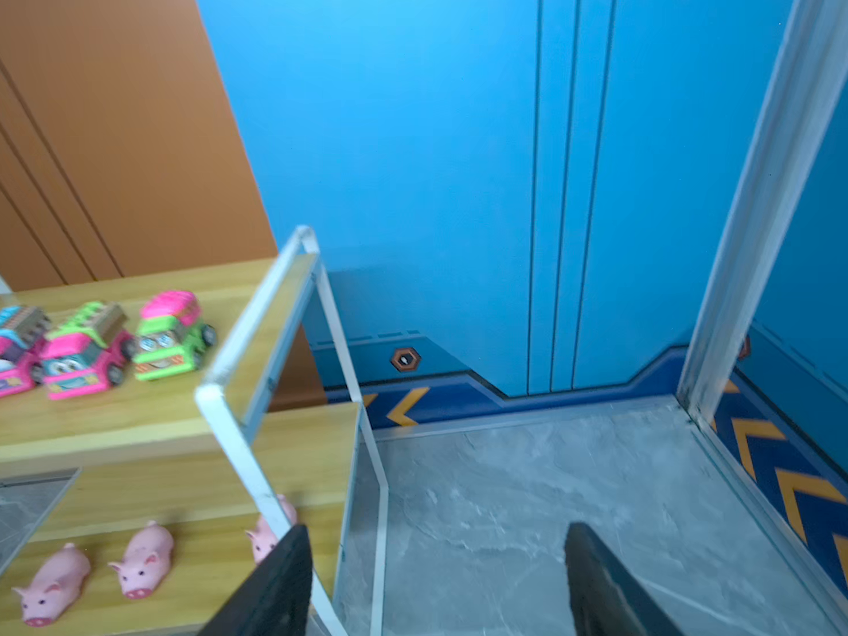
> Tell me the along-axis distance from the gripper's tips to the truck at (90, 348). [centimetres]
12.2 cm.
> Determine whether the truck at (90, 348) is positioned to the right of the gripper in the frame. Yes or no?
No.
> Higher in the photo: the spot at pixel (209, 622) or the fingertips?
The fingertips.
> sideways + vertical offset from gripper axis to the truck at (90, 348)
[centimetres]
18.7 cm to the left; 2.0 cm down.
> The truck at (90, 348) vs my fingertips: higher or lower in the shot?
Higher.
